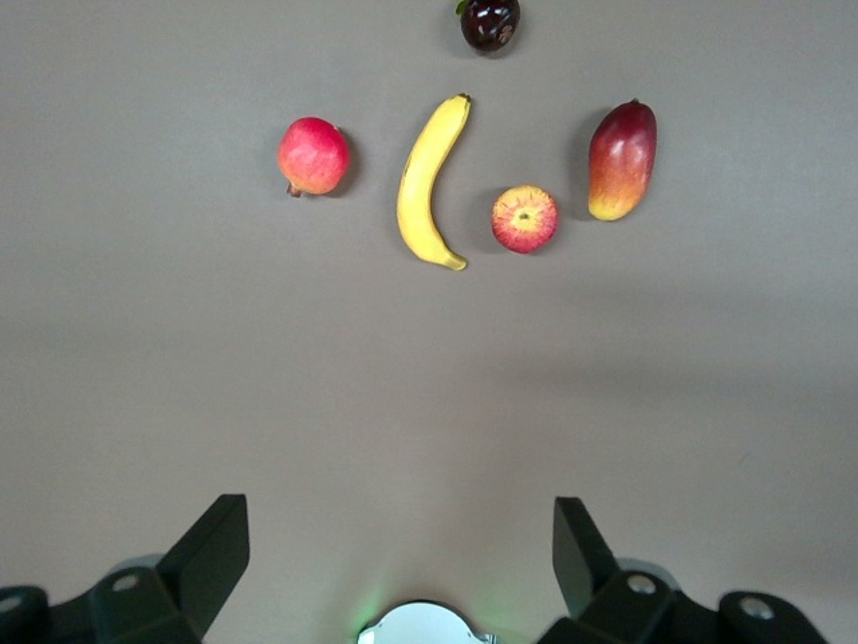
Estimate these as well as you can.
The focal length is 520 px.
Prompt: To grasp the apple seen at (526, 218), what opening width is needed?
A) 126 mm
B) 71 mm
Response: B) 71 mm

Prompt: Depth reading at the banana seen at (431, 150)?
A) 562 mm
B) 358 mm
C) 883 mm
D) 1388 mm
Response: A) 562 mm

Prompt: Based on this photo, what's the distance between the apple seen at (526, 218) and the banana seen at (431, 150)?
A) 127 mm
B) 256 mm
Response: A) 127 mm

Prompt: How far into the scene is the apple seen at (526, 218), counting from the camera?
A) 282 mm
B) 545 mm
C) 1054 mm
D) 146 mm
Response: B) 545 mm

